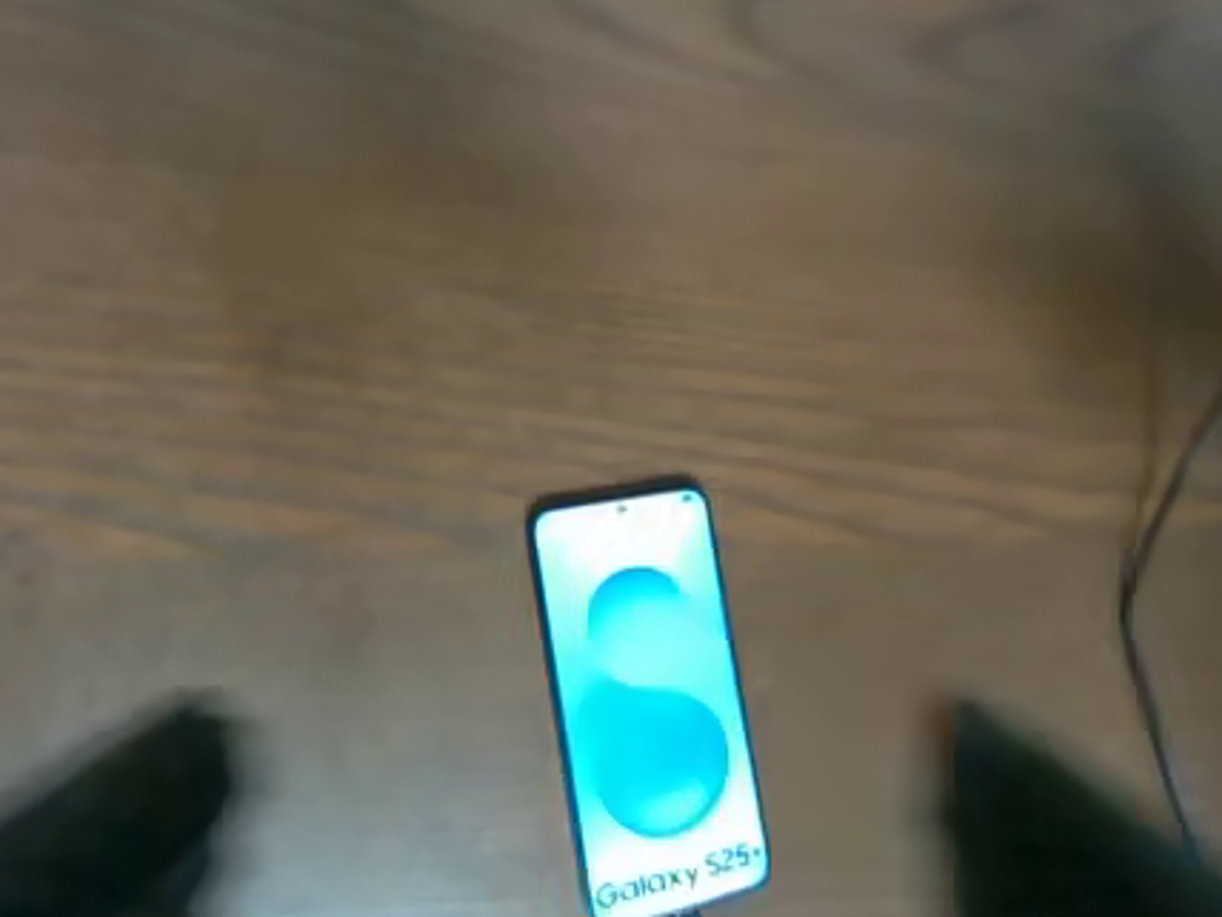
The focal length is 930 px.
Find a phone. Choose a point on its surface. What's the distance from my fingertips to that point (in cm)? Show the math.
Where the fingertips would meet: pixel (586, 752), depth ≈ 9.5 cm
Phone: pixel (660, 778), depth ≈ 35.0 cm
Forward = object depth - fingertip depth = 35.0 - 9.5 = 25.5 cm
Right of the fingertips ≈ 2.6 cm
Down from the fingertips ≈ 10.0 cm
Straight-line distance = √(forward² + right² + down²) = √(25.5² + 2.6² + 10.0²) = 27.5 cm
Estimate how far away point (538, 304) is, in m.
0.375
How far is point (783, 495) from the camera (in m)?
0.396
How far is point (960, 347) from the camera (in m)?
0.440
